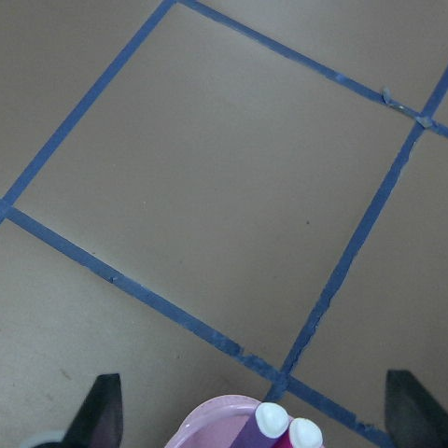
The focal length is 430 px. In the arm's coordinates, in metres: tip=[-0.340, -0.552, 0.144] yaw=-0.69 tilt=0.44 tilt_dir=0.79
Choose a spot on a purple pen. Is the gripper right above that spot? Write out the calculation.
Purple pen: at (267, 424)
Going straight down, the gripper lands at: (229, 377)
Offset right in the picture ≈ 0.012 m
Offset up in the picture ≈ -0.019 m
Picture right, in the arm's axes = (cos(yaw), sin(yaw)) = (cos(-0.69), sin(-0.69)) = (0.771, -0.637)
Picture up, in the arm's axes = (-sin(yaw), cos(yaw)) = (0.637, 0.771)
Move = offset right × picture right + offset up × picture up = 0.012 × (0.771, -0.637) + (-0.019) × (0.637, 0.771) = (-0.003, -0.022) m
New position = tip + move = (-0.340, -0.552) + (-0.003, -0.022) = (-0.343, -0.574) m
Length of the move = √((-0.003)² + (-0.022)²) = 0.022 m
Lined up (within 0.02 m)? 0.022 ≥ 0.02, so no
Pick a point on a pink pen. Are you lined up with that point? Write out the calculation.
Pink pen: at (302, 434)
Going straight down, the gripper lands at: (229, 377)
Offset right in the picture ≈ 0.028 m
Offset up in the picture ≈ -0.024 m
Picture right, in the arm's axes = (cos(yaw), sin(yaw)) = (cos(-0.69), sin(-0.69)) = (0.771, -0.637)
Picture up, in the arm's axes = (-sin(yaw), cos(yaw)) = (0.637, 0.771)
Move = offset right × picture right + offset up × picture up = 0.028 × (0.771, -0.637) + (-0.024) × (0.637, 0.771) = (0.006, -0.036) m
New position = tip + move = (-0.340, -0.552) + (0.006, -0.036) = (-0.334, -0.588) m
Length of the move = √(0.006² + (-0.036)²) = 0.036 m
Lined up (within 0.02 m)? 0.036 ≥ 0.02, so no
